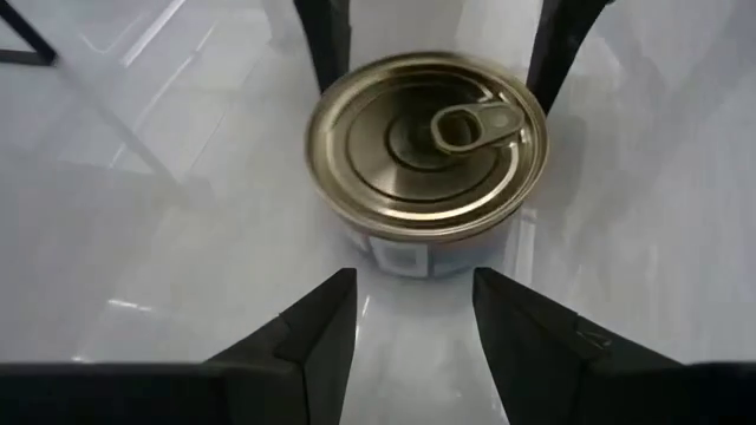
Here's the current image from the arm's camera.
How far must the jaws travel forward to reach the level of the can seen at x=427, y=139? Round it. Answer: Still 3 cm.
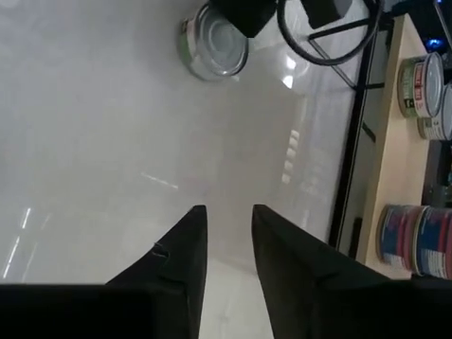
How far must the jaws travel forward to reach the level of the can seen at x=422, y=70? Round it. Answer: Still 32 cm.
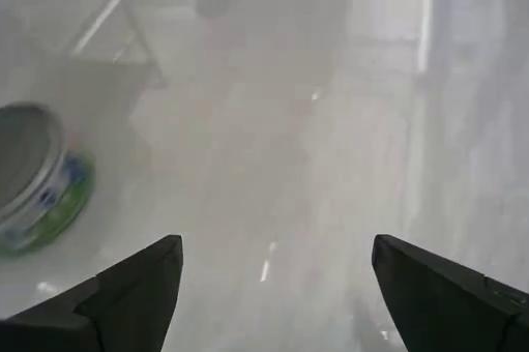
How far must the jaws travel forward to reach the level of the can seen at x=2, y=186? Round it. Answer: Still 6 cm.
